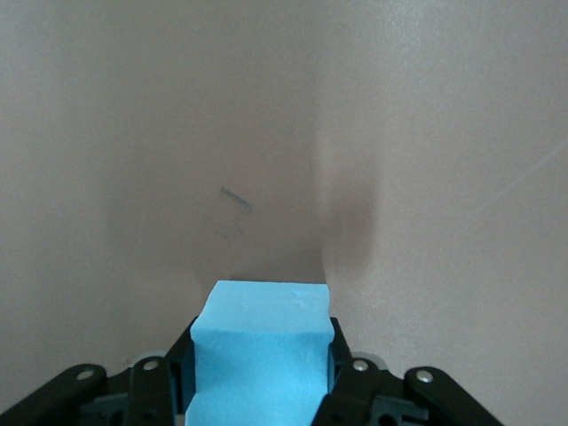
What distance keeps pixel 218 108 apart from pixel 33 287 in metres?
0.154

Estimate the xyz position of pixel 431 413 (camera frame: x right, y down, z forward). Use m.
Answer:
(0.040, 0.055, 0.095)

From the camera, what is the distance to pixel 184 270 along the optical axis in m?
0.192

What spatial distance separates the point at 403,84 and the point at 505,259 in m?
0.102

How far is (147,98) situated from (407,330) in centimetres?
18.6

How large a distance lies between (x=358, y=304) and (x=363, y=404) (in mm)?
98

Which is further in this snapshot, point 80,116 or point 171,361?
point 80,116

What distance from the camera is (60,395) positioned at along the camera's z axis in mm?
97

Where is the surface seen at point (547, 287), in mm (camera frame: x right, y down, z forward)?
(131, 35, 172)

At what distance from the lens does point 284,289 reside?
17.3cm

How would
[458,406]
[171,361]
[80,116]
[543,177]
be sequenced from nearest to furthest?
[458,406], [171,361], [543,177], [80,116]

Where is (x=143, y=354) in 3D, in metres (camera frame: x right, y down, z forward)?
(-0.084, 0.081, 0.201)

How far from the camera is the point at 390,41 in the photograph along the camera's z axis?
0.165 metres

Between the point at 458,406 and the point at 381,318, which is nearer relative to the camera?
the point at 458,406

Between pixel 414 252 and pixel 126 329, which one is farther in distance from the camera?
pixel 126 329

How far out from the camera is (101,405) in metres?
0.102

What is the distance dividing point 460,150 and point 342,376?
0.123 m

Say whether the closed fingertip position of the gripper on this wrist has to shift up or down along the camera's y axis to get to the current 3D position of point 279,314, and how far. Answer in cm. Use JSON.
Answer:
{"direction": "up", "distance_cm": 2.2}

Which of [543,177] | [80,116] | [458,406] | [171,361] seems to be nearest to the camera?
[458,406]

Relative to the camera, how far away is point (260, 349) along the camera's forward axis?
0.128 metres

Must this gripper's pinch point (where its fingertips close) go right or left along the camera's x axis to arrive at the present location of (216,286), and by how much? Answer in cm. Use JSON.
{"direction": "left", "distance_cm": 2.5}

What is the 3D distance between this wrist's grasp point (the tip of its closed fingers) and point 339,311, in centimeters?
4.6

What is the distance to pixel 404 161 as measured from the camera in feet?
0.563

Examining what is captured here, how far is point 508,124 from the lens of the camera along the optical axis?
0.539ft

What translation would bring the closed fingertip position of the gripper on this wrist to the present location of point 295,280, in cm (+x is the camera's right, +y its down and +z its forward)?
(1.5, -2.8, 2.2)

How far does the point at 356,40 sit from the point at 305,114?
4.2 centimetres

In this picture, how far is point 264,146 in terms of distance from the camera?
0.178m
